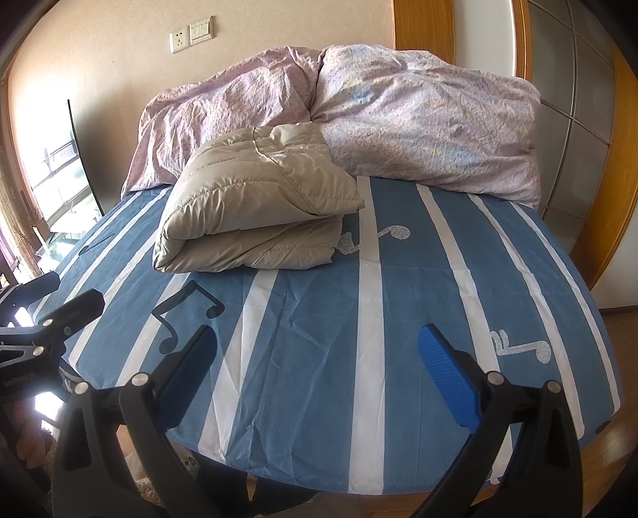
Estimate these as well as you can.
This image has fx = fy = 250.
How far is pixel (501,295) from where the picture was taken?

about 26 cm

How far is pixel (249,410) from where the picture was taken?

about 18 cm

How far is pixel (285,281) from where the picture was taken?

about 30 cm

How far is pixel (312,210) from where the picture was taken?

about 29 cm

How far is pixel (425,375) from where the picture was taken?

about 20 cm

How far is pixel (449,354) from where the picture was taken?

about 8 cm

